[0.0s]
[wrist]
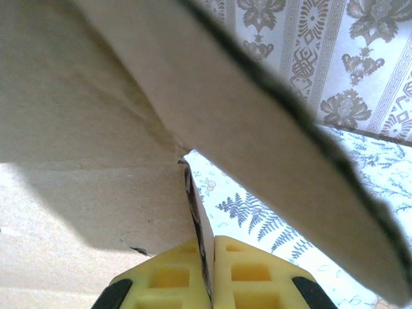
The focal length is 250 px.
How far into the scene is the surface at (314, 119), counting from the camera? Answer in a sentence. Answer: Relative to the camera, the surface at (314, 119) sits at a depth of 40.5 cm.
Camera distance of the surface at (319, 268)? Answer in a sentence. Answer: From the viewpoint of this photo, the surface at (319, 268) is 24.6 cm away.
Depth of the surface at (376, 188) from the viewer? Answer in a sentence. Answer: From the lens, the surface at (376, 188) is about 30.2 cm away.
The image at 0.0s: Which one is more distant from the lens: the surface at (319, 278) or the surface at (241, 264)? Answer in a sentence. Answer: Of the surface at (319, 278) and the surface at (241, 264), the one farther from the camera is the surface at (319, 278).
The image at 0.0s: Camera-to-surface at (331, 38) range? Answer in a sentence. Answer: Looking through the camera, the surface at (331, 38) is about 31.9 cm away.
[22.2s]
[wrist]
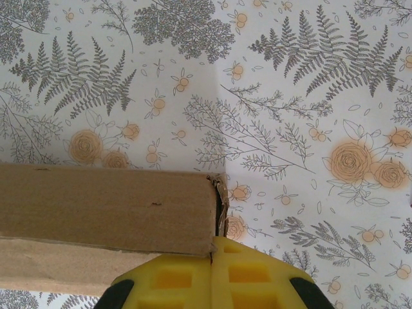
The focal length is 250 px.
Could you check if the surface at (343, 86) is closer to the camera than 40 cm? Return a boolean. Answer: True
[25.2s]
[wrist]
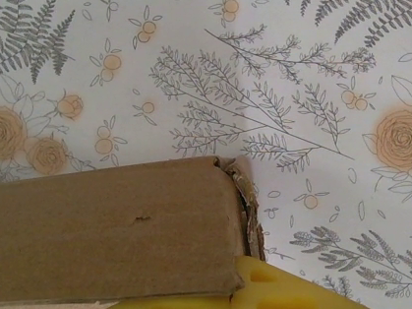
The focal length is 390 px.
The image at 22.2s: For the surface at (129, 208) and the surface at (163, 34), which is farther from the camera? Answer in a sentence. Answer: When the surface at (129, 208) and the surface at (163, 34) are compared by camera distance, the farther is the surface at (163, 34).
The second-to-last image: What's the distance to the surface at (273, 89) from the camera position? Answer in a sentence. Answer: The z-distance from the camera to the surface at (273, 89) is 27.2 cm.
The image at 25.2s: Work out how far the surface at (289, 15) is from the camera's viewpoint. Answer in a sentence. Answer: Seen from the camera, the surface at (289, 15) lies at a depth of 26.6 cm.
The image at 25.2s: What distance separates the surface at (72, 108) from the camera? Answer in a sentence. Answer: The z-distance from the camera to the surface at (72, 108) is 28.3 cm.
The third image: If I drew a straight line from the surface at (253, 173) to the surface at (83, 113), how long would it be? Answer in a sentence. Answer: From the surface at (253, 173) to the surface at (83, 113) it is 13.1 cm.
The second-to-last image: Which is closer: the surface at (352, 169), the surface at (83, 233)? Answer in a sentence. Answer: Checking the surface at (352, 169) against the surface at (83, 233), the one with less depth is the surface at (83, 233).
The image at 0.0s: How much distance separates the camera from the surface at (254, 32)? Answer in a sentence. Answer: From the lens, the surface at (254, 32) is about 36.3 cm away.
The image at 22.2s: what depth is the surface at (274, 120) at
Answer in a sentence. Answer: Relative to the camera, the surface at (274, 120) sits at a depth of 27.0 cm.
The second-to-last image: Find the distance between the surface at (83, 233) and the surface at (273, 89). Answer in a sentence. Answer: The distance separating the surface at (83, 233) and the surface at (273, 89) is roughly 24.1 cm.
